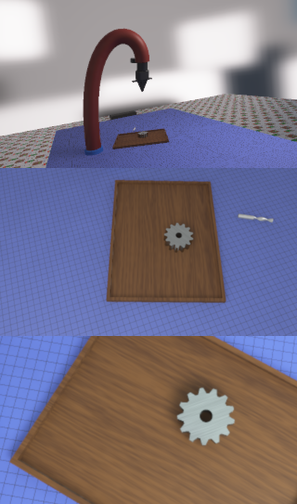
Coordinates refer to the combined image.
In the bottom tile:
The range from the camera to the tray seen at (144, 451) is 16.3 inches.
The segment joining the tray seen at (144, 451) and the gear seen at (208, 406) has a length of 3.2 inches.
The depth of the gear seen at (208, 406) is 15.4 inches.
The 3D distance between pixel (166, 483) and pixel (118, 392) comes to 4.3 inches.
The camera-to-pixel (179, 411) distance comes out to 16.3 inches.
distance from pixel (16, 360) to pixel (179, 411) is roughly 7.4 inches
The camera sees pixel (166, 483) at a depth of 16.1 inches.
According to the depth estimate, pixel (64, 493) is 16.2 inches from the camera.
